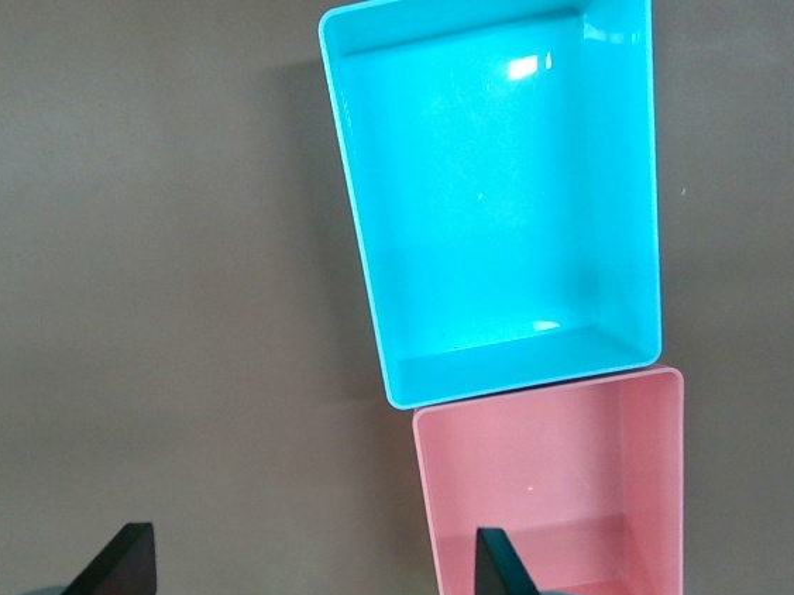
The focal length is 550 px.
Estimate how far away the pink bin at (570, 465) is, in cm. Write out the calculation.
True size ≈ 26.5 cm
Edges: (431, 541), (682, 498)
Apparent size = √((682 − 431)² + (541 − 498)²) = 255 px
Depth = focal length × true size / apparent size = 550 × 26.5 / 255 = 57.2 cm
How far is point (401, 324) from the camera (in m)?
0.564
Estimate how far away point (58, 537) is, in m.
0.634
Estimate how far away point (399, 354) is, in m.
0.572
